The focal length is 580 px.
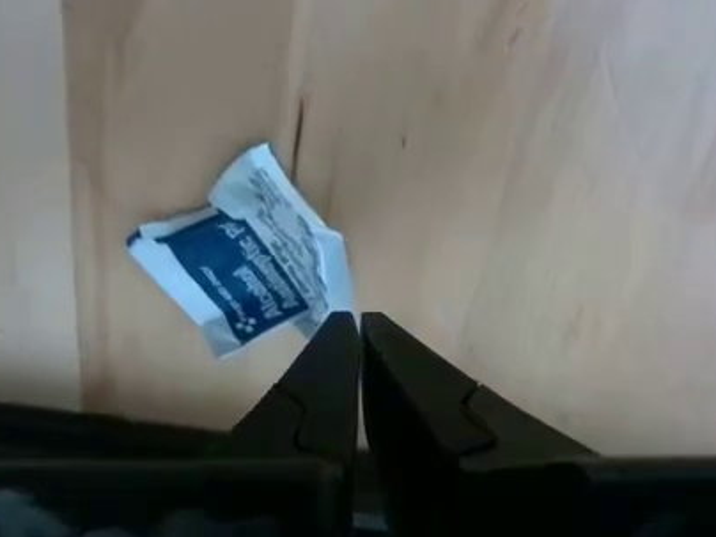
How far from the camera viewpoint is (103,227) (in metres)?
0.125

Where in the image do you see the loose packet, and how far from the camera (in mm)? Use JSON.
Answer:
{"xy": [321, 280], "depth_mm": 129}

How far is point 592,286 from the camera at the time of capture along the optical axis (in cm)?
13.9

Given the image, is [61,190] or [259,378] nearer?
[61,190]

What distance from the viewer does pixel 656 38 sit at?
0.362 feet

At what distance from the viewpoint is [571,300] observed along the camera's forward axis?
14.1cm

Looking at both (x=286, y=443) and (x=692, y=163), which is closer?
(x=286, y=443)

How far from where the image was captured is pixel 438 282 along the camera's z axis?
136 millimetres

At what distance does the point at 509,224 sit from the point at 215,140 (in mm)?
66

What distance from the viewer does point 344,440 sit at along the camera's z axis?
63mm

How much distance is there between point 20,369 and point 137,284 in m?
0.045

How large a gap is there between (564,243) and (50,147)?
114 millimetres

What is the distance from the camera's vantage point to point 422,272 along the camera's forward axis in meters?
0.135

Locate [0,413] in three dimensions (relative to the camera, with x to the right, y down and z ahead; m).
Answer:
(-0.097, 0.039, 0.150)

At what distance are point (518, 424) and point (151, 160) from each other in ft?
0.294

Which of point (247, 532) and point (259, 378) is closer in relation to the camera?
point (247, 532)

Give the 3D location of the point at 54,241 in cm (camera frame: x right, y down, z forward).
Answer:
(-7.0, -0.6, 12.7)

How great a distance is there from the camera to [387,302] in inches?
5.46
